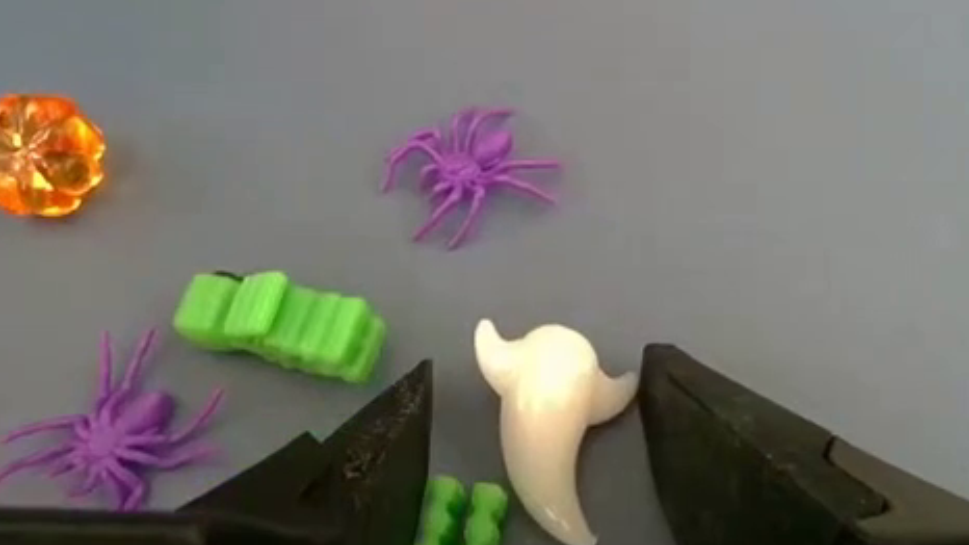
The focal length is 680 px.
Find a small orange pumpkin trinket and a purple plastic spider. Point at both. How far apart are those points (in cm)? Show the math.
Small orange pumpkin trinket: pixel (38, 144), depth ≈ 12.0 cm
Purple plastic spider: pixel (121, 444), depth ≈ 10.3 cm
Difference across the image ≈ 5.4 cm
Depth difference = 12.0 − 10.3 = 1.7 cm
Distance = √(difference across the image² + depth difference²) = √(5.4² + 1.7²) = 5.7 cm
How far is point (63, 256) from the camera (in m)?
0.122
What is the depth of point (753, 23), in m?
0.140
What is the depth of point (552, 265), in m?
0.117
